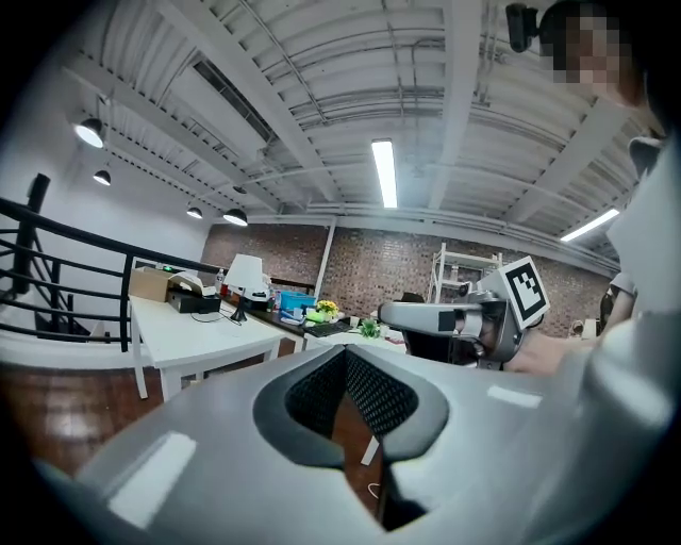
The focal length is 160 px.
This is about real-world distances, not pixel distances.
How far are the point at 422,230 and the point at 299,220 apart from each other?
2.901 m

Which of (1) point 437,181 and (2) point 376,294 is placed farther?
(2) point 376,294

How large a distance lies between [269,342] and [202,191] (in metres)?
5.179

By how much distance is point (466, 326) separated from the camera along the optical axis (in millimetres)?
131

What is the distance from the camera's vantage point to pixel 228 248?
468.8cm

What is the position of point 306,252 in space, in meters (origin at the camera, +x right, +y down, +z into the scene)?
(-0.777, -0.336, 3.711)

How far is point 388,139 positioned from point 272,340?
1.783m

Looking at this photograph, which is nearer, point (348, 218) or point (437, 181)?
point (437, 181)

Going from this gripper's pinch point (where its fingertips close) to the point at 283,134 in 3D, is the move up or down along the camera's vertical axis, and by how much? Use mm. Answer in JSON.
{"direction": "up", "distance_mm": 1680}

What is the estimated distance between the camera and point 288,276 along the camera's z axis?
3.761m

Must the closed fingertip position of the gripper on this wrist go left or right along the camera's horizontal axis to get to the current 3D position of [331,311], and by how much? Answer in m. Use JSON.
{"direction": "left", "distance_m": 0.082}

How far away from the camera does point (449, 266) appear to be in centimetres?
265.1

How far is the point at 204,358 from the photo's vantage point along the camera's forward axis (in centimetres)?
38.5

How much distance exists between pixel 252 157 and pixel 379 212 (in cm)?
242.1

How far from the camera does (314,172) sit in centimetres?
235.3

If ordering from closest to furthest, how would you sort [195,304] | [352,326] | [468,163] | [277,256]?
[195,304] < [352,326] < [468,163] < [277,256]

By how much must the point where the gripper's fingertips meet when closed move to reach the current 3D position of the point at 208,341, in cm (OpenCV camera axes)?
(-50.1, 22.4, 35.9)

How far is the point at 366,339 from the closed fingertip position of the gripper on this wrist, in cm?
102.9

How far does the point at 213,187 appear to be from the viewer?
3.688m

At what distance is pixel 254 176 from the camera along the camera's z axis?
3.046 meters

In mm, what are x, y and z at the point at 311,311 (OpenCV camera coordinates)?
(-249, 384, 1348)

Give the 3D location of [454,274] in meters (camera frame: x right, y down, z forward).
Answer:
(1.768, 0.109, 2.165)

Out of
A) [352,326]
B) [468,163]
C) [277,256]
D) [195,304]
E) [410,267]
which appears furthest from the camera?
[277,256]

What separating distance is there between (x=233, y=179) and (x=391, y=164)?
3117 millimetres

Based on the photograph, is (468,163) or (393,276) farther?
(393,276)

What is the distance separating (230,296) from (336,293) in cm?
223.0

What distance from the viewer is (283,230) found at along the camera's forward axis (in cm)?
407.7
